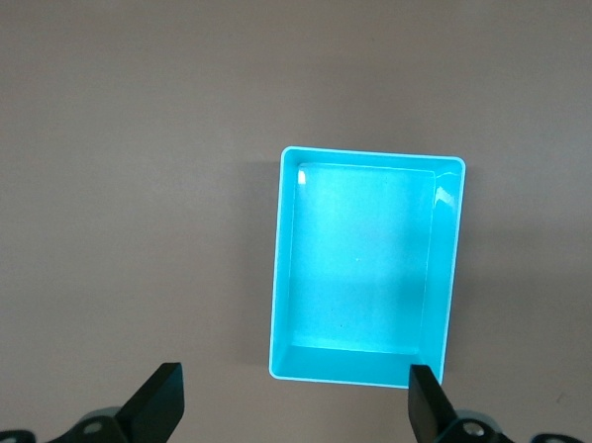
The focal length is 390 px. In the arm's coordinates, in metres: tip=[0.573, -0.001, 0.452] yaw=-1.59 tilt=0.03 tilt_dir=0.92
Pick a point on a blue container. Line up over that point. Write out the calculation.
Blue container: at (451, 266)
Spot straight below the gripper: (322, 260)
Gap right in the image ~ 0.179 m
Gap up in the image ~ 0.000 m
Image right, in the arm's axes = (cos(yaw), sin(yaw)) = (cos(-1.59), sin(-1.59)) = (-0.019, -1.000)
Image up, in the arm's axes = (-sin(yaw), cos(yaw)) = (1.000, -0.019)
Move = gap right * image right + gap up * image up = 0.179 * (-0.019, -1.000) + 0.000 * (1.000, -0.019) = (-0.003, -0.179) m
Goal = tip + move = (0.573, -0.001) + (-0.003, -0.179) = (0.570, -0.180) m
Distance to move = sqrt((-0.003)**2 + (-0.179)**2) = 0.179 m
Lined up to begin with (within 0.02 m)? 0.179 >= 0.02, so no
